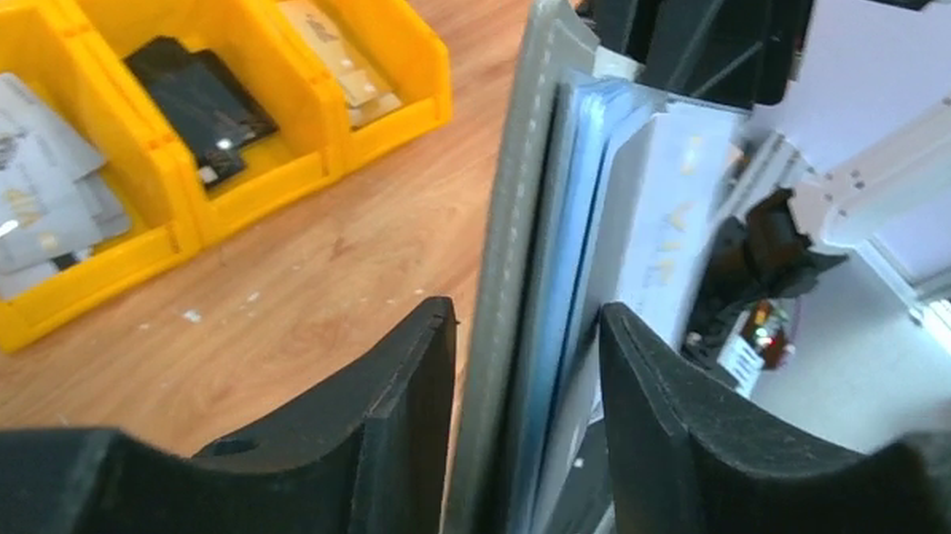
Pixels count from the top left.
Operator: Suppose the picture is rotated 180 degrees. Which side of the gripper would the black block at pixel (203, 110) then be on, right or left?
Robot: Right
Operator: Reading the camera's view from left to right, is the gripper reached after the black block at pixel (203, 110)?
Robot: Yes
